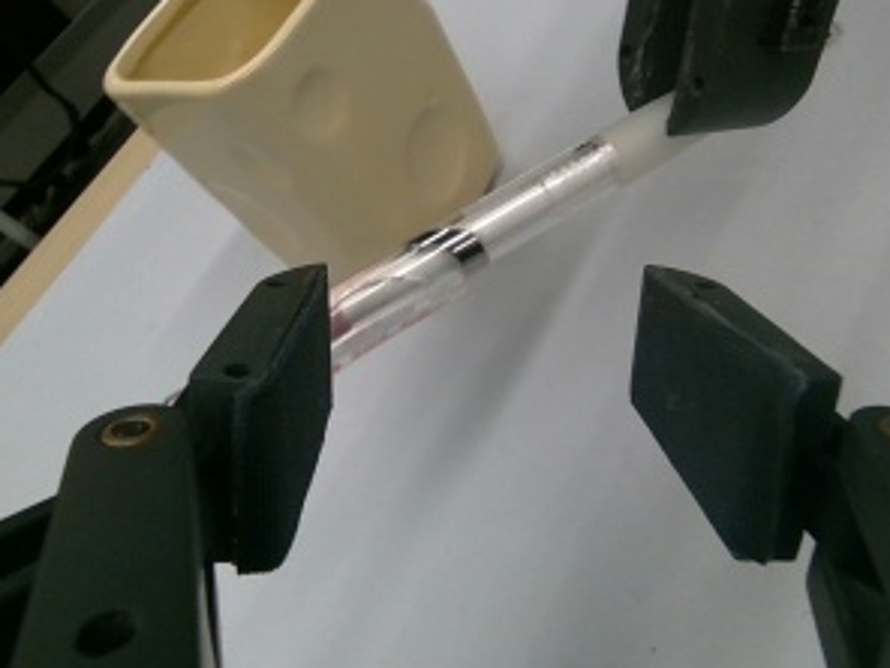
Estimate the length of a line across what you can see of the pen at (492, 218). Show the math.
Real size ≈ 1.1 cm
Edge pixels: (481, 199), (511, 248)
Size in pixels = sqrt((511 - 481)^2 + (248 - 199)^2) = 57 px
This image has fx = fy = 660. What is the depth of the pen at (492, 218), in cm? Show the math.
Distance = focal length * real size / size in pixels = 660 * 1.1 / 57 = 12.7 cm
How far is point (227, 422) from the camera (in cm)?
7.4
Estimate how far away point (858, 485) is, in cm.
6.7
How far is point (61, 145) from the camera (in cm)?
159.6
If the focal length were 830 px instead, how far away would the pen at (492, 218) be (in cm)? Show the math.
Distance = focal length * real size / size in pixels = 830 * 1.1 / 57 = 16.0 cm
